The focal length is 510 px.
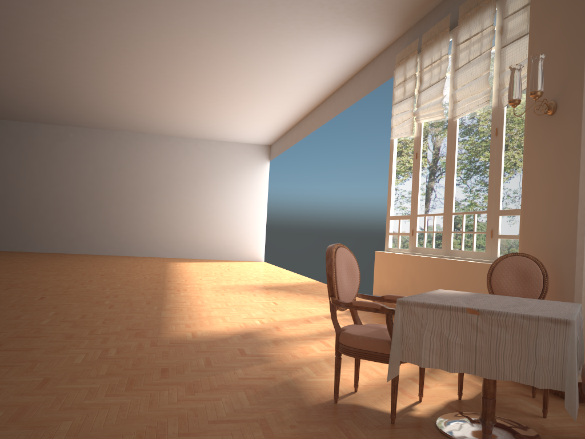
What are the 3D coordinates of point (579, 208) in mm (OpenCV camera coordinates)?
(1848, -111, 3261)

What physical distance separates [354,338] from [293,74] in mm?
7628

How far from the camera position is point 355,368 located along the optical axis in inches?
126

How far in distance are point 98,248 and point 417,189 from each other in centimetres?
1243

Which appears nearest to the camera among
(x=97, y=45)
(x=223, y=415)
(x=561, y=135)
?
(x=223, y=415)

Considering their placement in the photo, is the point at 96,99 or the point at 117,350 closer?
the point at 117,350

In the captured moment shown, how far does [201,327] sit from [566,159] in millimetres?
3517

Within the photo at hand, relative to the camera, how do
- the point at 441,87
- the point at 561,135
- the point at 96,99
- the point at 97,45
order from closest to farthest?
the point at 561,135 < the point at 441,87 < the point at 97,45 < the point at 96,99

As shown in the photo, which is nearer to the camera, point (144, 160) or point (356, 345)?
point (356, 345)

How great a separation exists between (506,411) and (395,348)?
1.02 metres

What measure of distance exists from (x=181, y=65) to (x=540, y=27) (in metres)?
7.07

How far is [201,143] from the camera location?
55.5 feet

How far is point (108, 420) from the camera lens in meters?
2.50

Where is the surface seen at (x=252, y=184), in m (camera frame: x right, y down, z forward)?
(-1.37, -1.41, 17.28)

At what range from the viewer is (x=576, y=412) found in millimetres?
2079

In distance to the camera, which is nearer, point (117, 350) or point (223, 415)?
point (223, 415)

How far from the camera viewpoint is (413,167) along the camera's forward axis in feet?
21.8

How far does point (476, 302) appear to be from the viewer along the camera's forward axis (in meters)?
2.57

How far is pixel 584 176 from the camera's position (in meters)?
3.25

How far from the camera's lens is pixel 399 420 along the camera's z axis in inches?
108

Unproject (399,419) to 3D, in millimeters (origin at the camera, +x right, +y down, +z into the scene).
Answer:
(578, 1050, 2750)

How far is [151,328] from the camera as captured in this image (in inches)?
190

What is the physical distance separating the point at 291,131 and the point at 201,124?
2.63 metres
